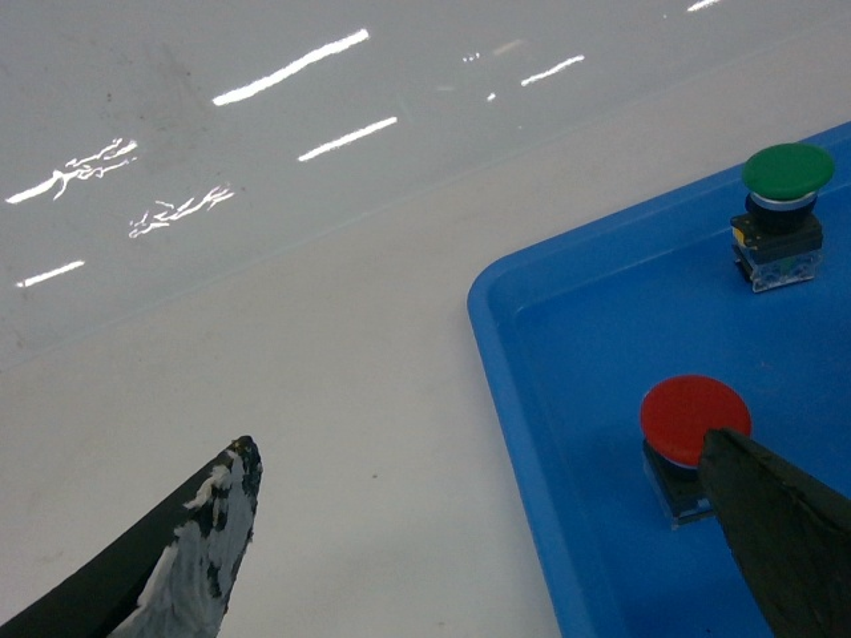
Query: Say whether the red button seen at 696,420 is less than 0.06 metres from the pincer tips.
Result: No
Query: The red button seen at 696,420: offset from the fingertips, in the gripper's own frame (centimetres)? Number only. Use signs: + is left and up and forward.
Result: -8.7, -5.6, 7.6
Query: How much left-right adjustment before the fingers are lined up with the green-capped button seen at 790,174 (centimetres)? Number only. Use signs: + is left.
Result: -16.0
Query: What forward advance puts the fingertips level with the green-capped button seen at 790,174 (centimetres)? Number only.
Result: 17.9
